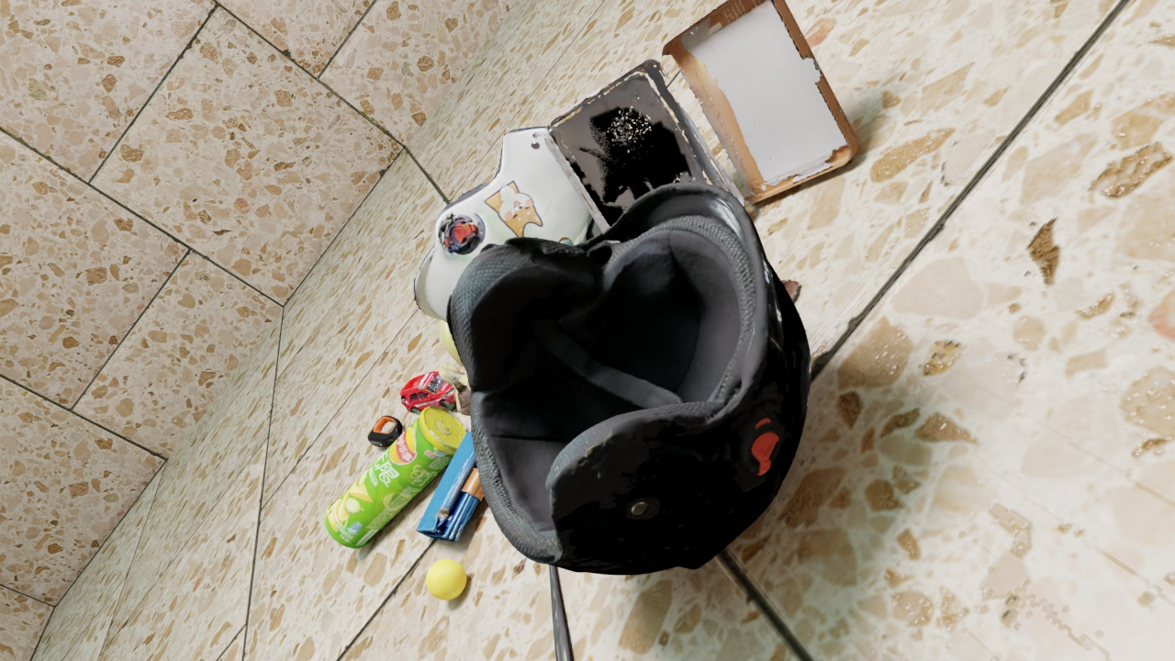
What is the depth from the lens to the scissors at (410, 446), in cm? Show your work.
Edges: (452, 415), (386, 486)
True size parallel to the image plane: about 13.8 cm
Size in the image = sqrt((452 - 386)^2 + (486 - 415)^2) = 97 px
Focal length: about 840 px
Distance = focal length * true size / size in the image = 840 * 13.8 / 97 = 119.5 cm
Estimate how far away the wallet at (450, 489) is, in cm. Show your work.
Edges: (471, 431), (420, 533)
True size parallel to the image plane: about 12.9 cm
Size in the image = sqrt((471 - 420)^2 + (533 - 431)^2) = 114 px
Distance = focal length * true size / size in the image = 840 * 12.9 / 114 = 95.1 cm
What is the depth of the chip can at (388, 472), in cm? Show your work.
Edges: (455, 417), (335, 541)
True size parallel to the image plane: about 21.8 cm
Size in the image = sqrt((455 - 335)^2 + (541 - 417)^2) = 173 px
Distance = focal length * true size / size in the image = 840 * 21.8 / 173 = 105.8 cm
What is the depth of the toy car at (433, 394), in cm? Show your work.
Edges: (400, 392), (466, 388)
True size parallel to the image plane: about 9.2 cm
Size in the image = sqrt((466 - 400)^2 + (392 - 388)^2) = 66 px
Distance = focal length * true size / size in the image = 840 * 9.2 / 66 = 117.1 cm
